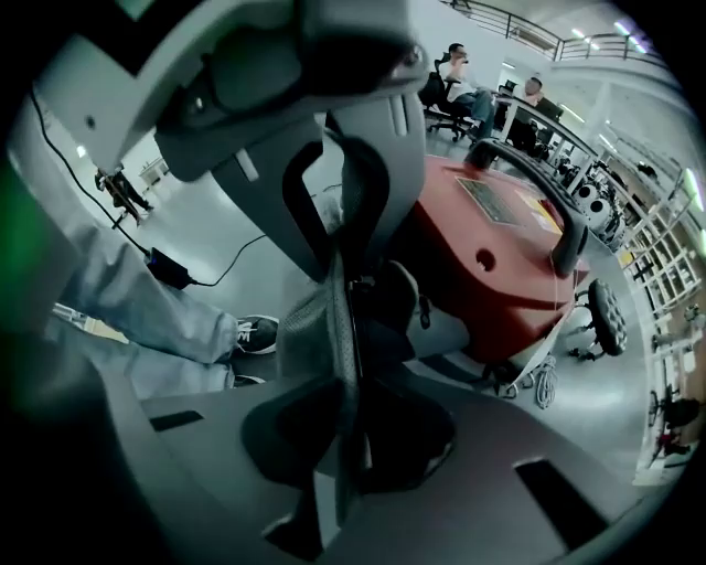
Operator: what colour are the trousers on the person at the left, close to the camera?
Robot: They're light blue, like faded denim.
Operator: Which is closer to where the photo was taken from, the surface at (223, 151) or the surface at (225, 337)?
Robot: the surface at (223, 151)
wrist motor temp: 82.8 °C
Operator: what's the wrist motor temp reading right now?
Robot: The wrist motor is reading 82.8 °C.
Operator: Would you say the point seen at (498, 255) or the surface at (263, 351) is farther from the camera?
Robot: the surface at (263, 351)
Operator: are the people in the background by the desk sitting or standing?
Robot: sitting down
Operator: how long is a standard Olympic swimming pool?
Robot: An Olympic pool is 50 metres long.
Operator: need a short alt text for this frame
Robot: Fisheye gripper view of a workshop
